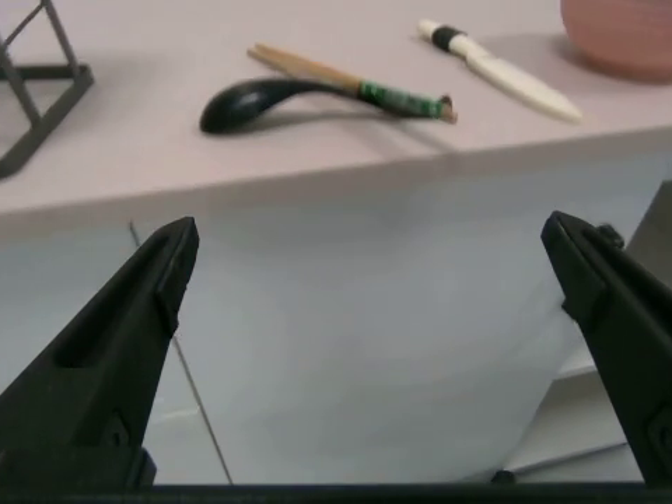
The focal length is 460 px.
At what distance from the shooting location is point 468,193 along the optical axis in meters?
0.313

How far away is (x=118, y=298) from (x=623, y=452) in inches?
43.16

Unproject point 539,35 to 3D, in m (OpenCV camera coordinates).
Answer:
(0.199, -0.211, 0.449)

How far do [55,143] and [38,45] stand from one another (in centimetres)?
22.5

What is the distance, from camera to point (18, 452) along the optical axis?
6.4cm

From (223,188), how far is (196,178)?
17 mm

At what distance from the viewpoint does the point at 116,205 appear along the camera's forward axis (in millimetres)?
248

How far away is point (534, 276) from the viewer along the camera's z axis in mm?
395

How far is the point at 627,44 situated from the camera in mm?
338

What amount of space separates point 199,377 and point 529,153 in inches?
11.79

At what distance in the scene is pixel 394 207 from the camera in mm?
304

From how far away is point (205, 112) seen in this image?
0.291m

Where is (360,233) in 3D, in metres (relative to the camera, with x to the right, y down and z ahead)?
(0.017, -0.012, 0.313)

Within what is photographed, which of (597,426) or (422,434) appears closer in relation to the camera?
(422,434)

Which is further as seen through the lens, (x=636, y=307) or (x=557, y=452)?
(x=557, y=452)

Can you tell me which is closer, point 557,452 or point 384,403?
point 384,403

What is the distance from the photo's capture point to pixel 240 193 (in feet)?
0.849

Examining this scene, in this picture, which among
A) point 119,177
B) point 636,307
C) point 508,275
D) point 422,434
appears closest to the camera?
point 636,307

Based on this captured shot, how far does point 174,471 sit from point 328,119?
0.387m

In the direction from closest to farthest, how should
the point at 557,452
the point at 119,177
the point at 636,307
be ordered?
the point at 636,307
the point at 119,177
the point at 557,452

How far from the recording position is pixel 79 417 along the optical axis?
0.069m

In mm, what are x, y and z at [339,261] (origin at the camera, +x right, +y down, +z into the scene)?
(3, 7, 327)

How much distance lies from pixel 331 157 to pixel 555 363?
39.2 cm
